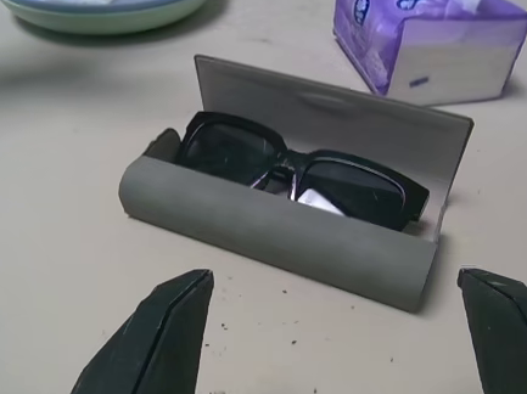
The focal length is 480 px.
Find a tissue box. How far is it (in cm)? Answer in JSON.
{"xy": [420, 51], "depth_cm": 30.7}
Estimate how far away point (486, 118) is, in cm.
33.0
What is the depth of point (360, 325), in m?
0.203
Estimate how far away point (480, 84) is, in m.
0.335
